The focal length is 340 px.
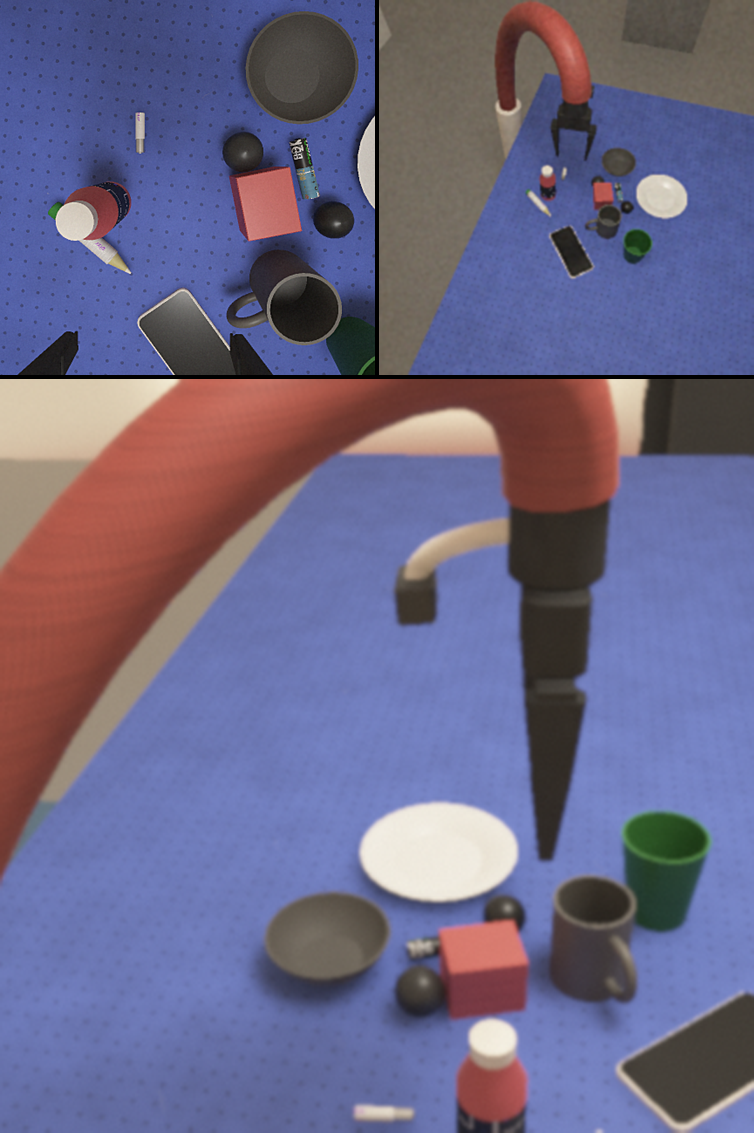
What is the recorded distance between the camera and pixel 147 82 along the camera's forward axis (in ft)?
1.258

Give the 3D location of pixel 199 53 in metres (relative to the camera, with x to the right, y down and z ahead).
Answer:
(0.013, -0.149, 0.382)

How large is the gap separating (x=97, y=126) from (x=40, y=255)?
0.167m

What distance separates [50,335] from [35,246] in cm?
10.9

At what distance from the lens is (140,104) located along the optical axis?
0.385 metres

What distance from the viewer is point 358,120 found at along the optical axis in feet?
1.276

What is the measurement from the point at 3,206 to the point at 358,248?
41.0cm

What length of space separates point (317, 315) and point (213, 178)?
0.175m

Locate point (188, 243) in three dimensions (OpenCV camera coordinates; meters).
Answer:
(0.001, 0.065, 0.397)

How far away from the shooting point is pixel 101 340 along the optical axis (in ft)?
1.327

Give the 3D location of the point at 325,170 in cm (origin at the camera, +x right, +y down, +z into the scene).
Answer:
(15.4, -1.9, 39.3)

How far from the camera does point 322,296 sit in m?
0.352

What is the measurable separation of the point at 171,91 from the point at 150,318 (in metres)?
0.261

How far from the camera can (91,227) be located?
262mm

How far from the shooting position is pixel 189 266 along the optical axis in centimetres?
39.9

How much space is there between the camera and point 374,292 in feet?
1.322

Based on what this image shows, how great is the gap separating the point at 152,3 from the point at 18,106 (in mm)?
192

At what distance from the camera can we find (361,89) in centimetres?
38.7
